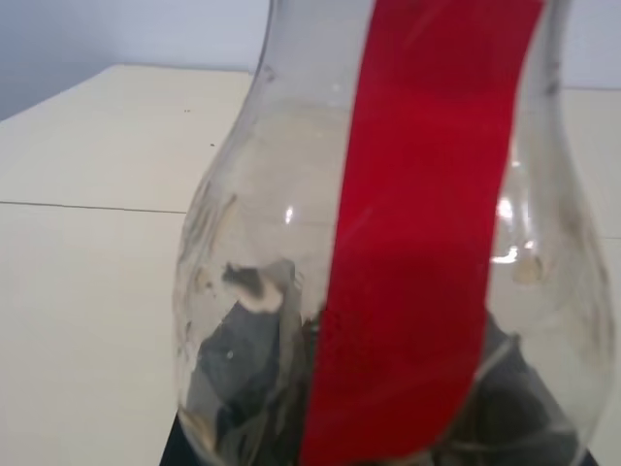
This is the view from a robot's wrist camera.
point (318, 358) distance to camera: 0.085 meters
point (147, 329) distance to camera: 0.163 meters
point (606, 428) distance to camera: 0.138 meters
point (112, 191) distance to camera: 0.253 meters
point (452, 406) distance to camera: 0.069 meters
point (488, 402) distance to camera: 0.076 meters
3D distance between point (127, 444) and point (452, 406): 0.110 meters
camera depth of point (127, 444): 0.126 meters
